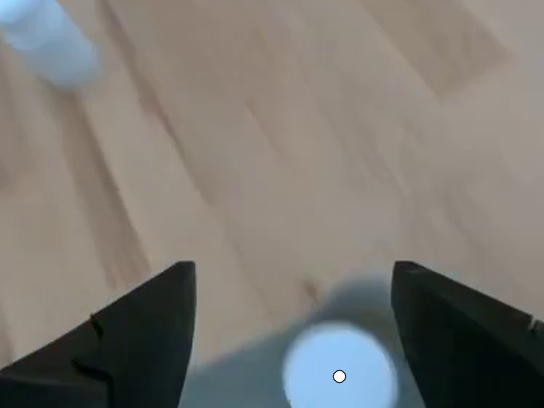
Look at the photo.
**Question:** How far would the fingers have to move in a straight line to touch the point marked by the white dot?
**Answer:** 6.3 centimeters.

